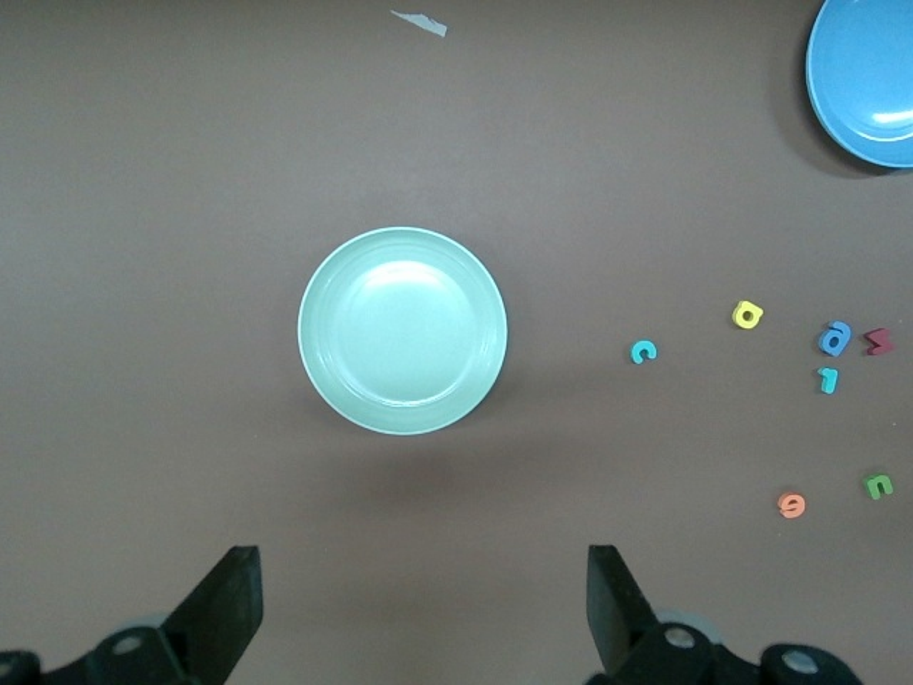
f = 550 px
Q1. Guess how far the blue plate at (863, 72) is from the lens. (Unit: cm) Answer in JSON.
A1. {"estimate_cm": 52.7}

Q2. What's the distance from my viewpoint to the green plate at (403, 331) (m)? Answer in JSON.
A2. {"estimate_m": 0.543}

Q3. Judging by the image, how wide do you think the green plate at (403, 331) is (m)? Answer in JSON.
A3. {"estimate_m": 0.198}

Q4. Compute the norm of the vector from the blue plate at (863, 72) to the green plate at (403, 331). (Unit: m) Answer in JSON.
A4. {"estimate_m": 0.509}

